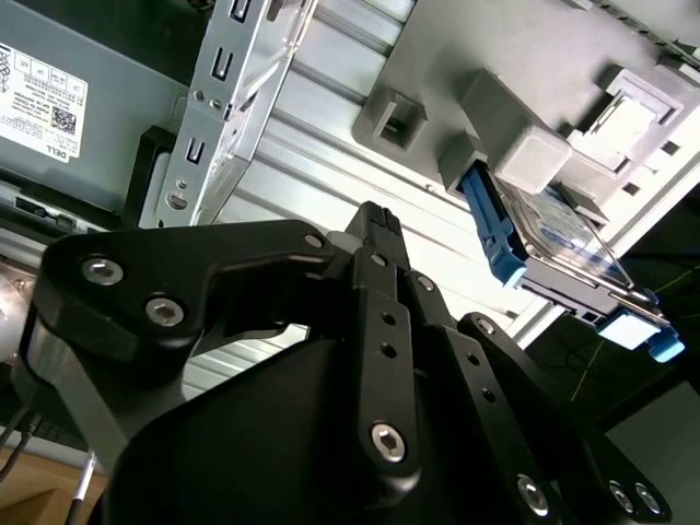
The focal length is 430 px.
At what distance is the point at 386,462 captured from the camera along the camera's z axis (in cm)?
6.1

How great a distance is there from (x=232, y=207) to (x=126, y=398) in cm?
33.9

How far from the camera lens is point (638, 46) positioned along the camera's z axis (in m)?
0.29

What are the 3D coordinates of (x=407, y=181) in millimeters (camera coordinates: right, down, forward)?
(50, -68, 370)

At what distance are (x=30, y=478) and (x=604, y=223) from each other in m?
1.14

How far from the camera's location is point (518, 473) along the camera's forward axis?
6.9 centimetres

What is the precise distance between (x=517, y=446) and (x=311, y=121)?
1.021 ft

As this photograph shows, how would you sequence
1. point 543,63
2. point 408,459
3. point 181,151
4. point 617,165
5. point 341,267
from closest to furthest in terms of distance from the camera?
point 408,459 < point 341,267 < point 181,151 < point 543,63 < point 617,165

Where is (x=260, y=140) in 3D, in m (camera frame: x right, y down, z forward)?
(-0.072, -0.098, 0.355)

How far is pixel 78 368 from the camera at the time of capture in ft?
0.23

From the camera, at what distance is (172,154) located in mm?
182

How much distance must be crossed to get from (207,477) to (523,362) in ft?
0.27

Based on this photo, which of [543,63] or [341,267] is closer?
[341,267]

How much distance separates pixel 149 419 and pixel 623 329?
0.837 feet

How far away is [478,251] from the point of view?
1.328ft

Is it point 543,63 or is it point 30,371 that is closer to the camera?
point 30,371

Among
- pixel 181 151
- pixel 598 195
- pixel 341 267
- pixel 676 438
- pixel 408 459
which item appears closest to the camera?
pixel 408 459

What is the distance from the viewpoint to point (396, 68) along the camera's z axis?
1.031 ft

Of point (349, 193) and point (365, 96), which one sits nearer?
point (365, 96)

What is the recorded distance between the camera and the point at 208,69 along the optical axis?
6.34 inches

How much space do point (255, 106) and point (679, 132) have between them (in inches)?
12.98

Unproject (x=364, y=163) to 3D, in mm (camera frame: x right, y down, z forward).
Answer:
(13, -81, 362)

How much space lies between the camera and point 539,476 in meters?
0.07
